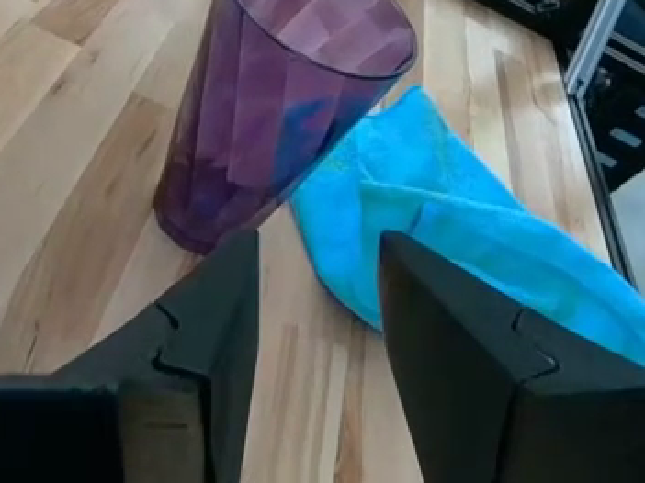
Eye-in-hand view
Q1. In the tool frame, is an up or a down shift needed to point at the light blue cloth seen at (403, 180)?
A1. Down

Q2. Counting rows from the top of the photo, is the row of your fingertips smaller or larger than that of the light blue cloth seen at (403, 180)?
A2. Larger

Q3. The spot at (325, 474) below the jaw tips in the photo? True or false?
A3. True

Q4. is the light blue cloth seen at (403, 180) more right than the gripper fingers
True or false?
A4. True

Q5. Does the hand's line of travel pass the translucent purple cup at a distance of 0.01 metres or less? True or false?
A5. False

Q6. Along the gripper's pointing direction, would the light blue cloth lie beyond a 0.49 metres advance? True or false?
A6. False

